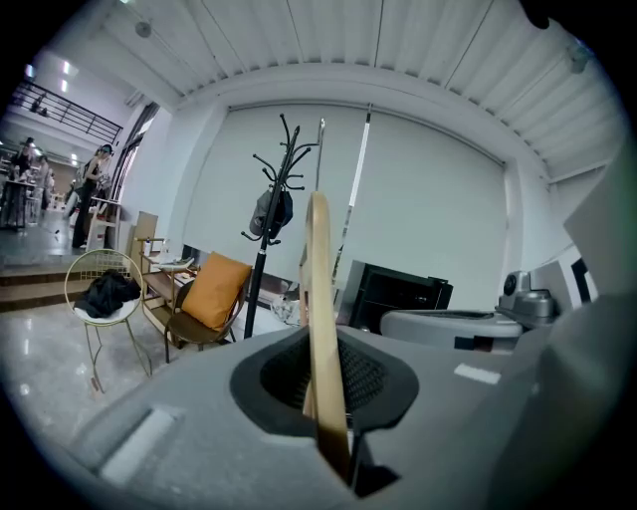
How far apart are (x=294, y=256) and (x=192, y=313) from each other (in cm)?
88.2

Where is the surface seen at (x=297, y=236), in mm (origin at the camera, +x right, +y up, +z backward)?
(-174, 141, -1205)

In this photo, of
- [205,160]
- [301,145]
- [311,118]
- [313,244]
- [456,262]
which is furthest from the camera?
[205,160]

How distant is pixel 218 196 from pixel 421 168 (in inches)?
77.58

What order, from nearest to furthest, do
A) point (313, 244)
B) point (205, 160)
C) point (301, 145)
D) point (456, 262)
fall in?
point (313, 244) → point (301, 145) → point (456, 262) → point (205, 160)

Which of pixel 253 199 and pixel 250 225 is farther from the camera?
pixel 253 199

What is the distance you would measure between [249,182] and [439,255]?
1814 millimetres

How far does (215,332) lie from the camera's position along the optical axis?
0.816m

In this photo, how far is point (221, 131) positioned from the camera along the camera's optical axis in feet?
4.446

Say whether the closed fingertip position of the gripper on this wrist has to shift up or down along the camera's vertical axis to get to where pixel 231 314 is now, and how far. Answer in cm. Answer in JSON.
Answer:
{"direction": "down", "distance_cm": 39.6}

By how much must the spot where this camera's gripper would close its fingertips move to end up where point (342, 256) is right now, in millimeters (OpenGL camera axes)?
(182, 33, -1053)

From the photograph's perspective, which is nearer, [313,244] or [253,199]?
[313,244]

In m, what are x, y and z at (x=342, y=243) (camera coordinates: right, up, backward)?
(0.191, 0.081, -1.164)

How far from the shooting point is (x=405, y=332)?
9.5 centimetres

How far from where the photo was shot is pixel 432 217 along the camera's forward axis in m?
1.063

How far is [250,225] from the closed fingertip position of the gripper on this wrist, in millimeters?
905

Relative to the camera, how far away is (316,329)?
83mm

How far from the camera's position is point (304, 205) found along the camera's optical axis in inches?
47.32

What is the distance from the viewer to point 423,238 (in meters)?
1.074

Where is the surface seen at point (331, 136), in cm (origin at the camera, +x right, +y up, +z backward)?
(12.4, 108.4, -118.4)

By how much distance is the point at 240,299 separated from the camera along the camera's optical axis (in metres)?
0.967

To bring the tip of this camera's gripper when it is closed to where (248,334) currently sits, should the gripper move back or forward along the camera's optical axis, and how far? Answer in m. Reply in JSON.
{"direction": "forward", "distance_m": 0.671}

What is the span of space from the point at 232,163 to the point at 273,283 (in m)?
1.345

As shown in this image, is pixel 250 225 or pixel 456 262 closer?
pixel 250 225

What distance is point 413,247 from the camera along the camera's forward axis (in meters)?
1.087

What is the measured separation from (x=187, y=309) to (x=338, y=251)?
1228 millimetres

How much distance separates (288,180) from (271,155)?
36.0 cm
